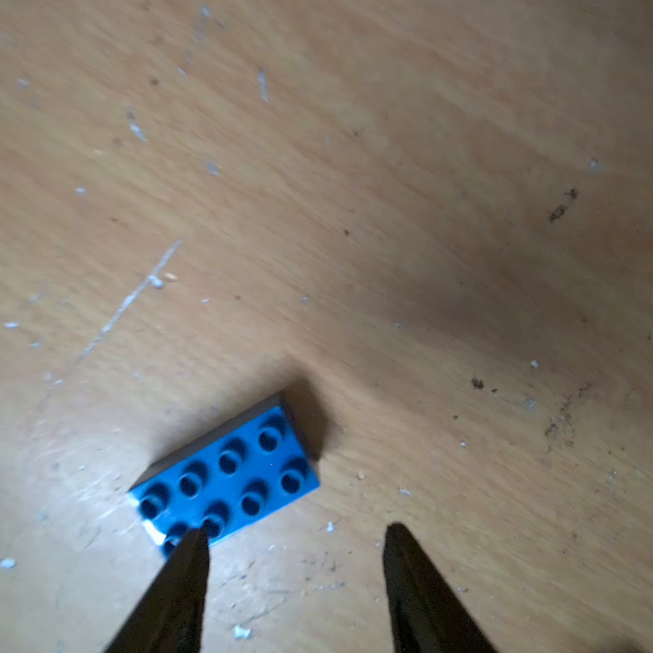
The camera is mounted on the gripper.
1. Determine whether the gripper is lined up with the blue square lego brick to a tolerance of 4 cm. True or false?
true
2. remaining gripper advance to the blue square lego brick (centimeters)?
approx. 3.9 cm
